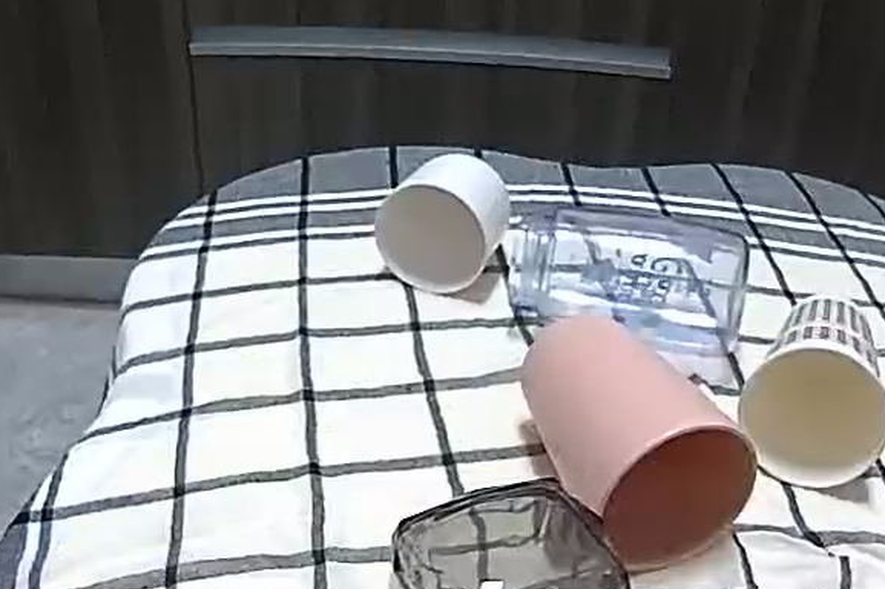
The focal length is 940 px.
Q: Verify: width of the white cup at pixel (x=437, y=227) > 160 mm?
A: no
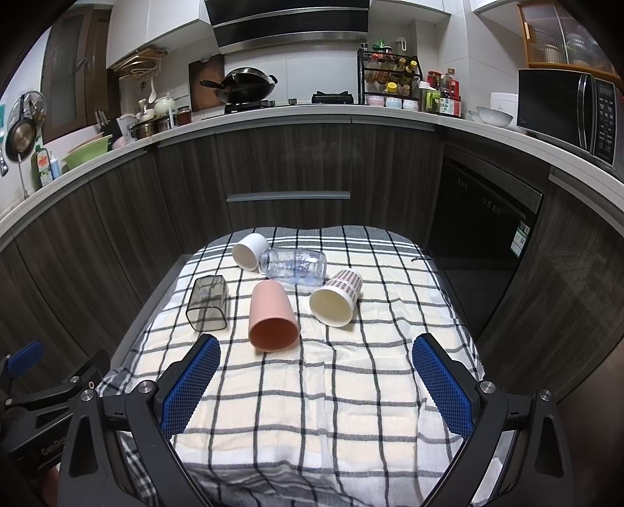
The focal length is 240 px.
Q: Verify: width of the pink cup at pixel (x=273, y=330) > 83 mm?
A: no
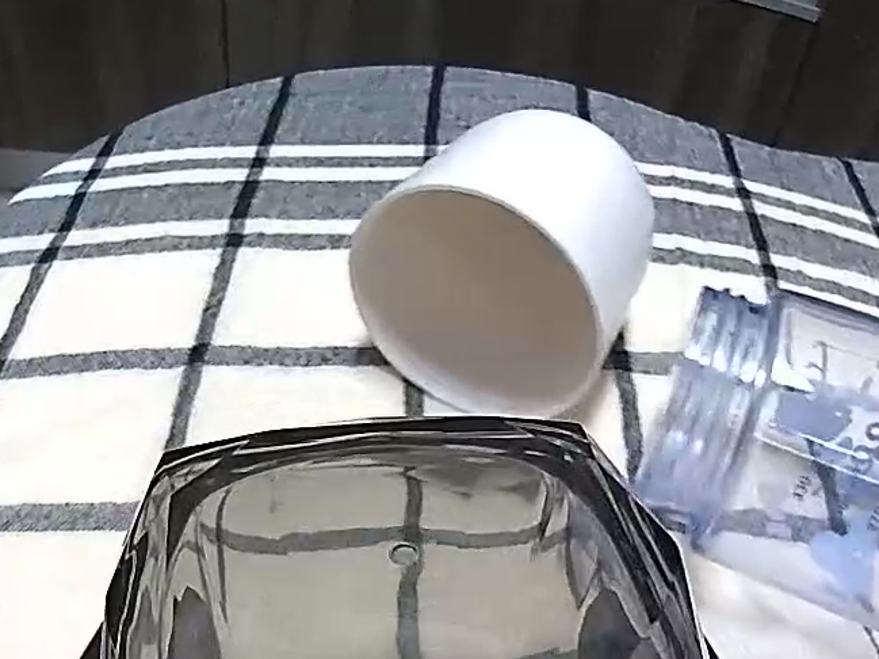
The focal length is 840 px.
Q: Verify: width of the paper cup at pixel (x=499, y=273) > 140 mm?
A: no
